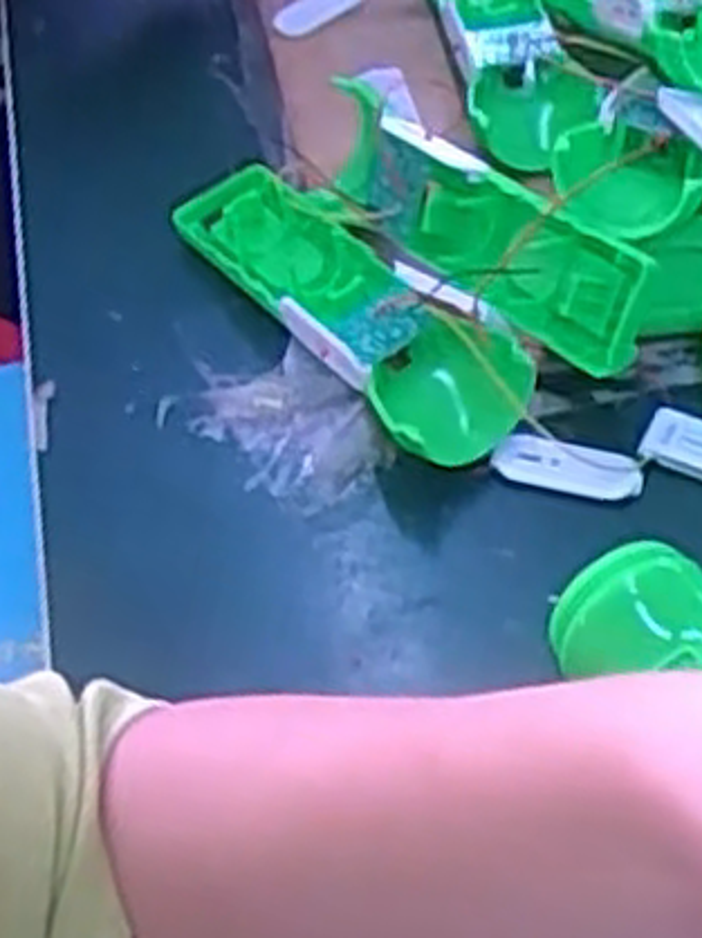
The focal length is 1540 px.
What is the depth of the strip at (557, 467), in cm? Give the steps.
Edges: (493, 451), (643, 486)
Actual size ≈ 5.1 cm
Size in the image = √((643 - 493)² + (486 - 451)²) = 154 px
Distance from the camera = focal length × actual size / size in the image = 1540 × 5.1 / 154 = 51.0 cm
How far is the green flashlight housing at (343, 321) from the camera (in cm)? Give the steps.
Edges: (225, 177), (501, 444)
Actual size ≈ 13.6 cm
Size in the image = √((501 - 225)² + (444 - 177)²) = 384 px
Distance from the camera = focal length × actual size / size in the image = 1540 × 13.6 / 384 = 54.5 cm
